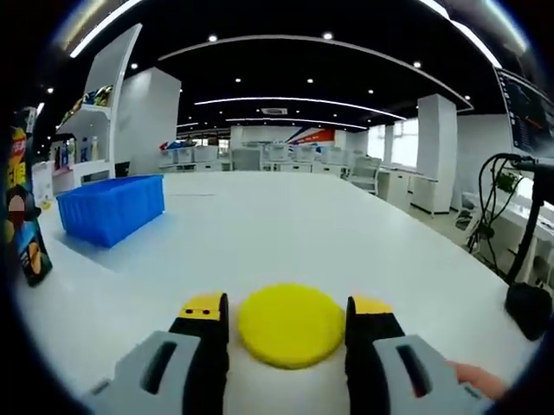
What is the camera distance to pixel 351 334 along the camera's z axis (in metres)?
0.063

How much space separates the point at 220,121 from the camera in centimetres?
533.5

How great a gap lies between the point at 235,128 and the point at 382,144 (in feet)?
16.021

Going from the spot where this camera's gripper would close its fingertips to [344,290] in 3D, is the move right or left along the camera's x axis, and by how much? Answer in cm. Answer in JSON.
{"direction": "right", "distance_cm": 3.8}

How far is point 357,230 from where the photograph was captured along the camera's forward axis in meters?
0.263

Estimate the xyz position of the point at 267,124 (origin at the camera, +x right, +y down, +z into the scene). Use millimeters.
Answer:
(-618, -2818, 5633)

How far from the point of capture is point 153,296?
110 mm

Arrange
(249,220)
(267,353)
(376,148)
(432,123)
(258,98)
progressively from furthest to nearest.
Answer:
(376,148) > (258,98) > (432,123) > (249,220) > (267,353)

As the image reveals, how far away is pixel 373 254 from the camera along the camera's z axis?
7.67 inches

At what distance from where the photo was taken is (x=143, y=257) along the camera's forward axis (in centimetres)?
15.7

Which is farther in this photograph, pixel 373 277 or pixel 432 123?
pixel 432 123

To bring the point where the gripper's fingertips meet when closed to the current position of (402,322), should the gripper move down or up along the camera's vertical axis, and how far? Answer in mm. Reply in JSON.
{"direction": "down", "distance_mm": 30}

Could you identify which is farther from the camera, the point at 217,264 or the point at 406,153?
the point at 406,153

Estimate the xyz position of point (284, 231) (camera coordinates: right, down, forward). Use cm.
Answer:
(-0.3, 3.3, 25.6)

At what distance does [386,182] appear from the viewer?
7.710 ft

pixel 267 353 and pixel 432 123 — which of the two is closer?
pixel 267 353

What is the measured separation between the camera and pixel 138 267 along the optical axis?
13.8cm

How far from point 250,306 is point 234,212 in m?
0.246

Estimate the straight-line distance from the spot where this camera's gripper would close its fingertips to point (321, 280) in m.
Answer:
0.034

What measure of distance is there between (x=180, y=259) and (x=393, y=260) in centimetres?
23.8

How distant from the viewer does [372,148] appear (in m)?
5.391

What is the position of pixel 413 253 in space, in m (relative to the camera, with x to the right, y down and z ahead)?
(0.164, 0.059, 0.189)

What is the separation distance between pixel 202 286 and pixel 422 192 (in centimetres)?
407.1

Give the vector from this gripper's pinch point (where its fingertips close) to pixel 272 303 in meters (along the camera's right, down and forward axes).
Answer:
(-0.020, 0.001, -0.030)

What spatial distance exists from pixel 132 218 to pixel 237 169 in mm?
2278

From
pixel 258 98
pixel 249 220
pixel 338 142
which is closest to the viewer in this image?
pixel 249 220

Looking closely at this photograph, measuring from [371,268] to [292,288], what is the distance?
10.2 centimetres
